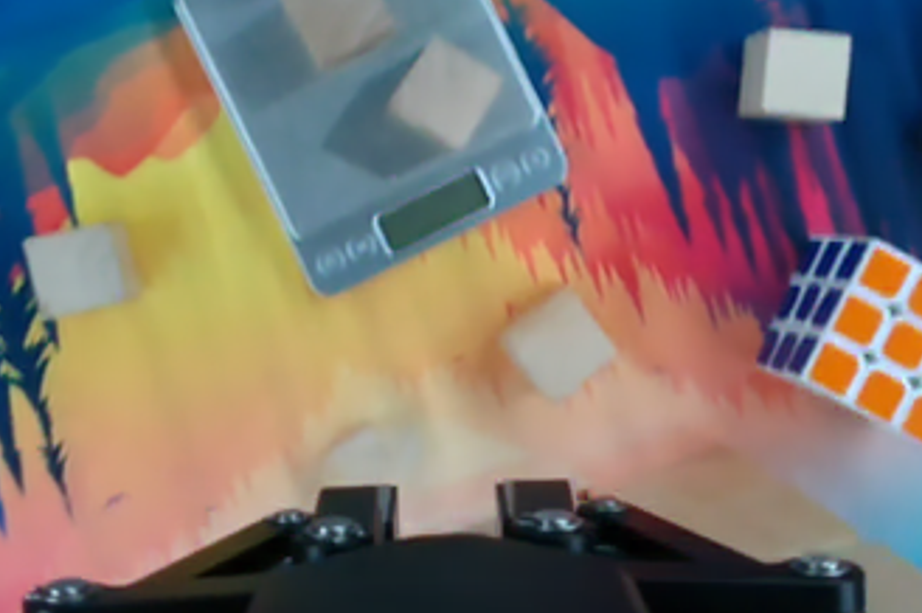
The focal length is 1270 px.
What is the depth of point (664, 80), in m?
0.491
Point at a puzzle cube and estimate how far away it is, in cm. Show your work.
Pixel: (881, 333)
Edges: (847, 403), (919, 263)
Size in pixels = √((919 − 847)² + (403 − 263)²) = 157 px
True size ≈ 5.5 cm
Distance = focal length × true size / size in pixels = 1270 × 5.5 / 157 = 44.5 cm
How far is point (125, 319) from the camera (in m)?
0.473
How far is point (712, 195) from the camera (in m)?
0.492
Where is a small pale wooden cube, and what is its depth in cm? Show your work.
Pixel: (82, 271)
Edges: (33, 281), (131, 256)
Size in pixels = √((131 − 33)² + (281 − 256)²) = 101 px
True size ≈ 3.4 cm
Distance = focal length × true size / size in pixels = 1270 × 3.4 / 101 = 42.8 cm
